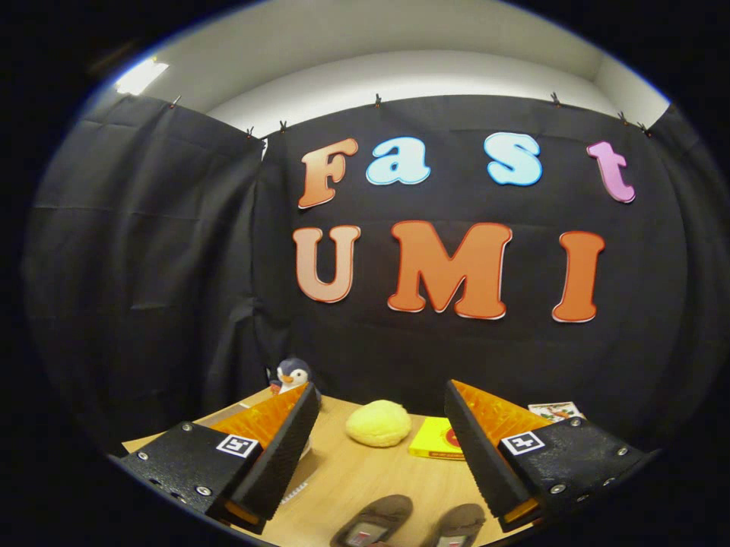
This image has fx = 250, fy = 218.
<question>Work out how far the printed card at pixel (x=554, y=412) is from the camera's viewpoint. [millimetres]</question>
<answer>445</answer>
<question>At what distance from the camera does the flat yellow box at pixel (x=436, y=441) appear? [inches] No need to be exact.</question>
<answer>19</answer>
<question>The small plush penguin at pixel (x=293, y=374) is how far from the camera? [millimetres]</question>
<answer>673</answer>
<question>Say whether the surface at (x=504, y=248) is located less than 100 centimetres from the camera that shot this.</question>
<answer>Yes.</answer>
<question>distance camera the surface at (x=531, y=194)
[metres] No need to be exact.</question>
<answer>0.63</answer>
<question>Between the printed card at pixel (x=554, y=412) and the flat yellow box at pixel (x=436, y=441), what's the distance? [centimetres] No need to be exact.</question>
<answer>36</answer>
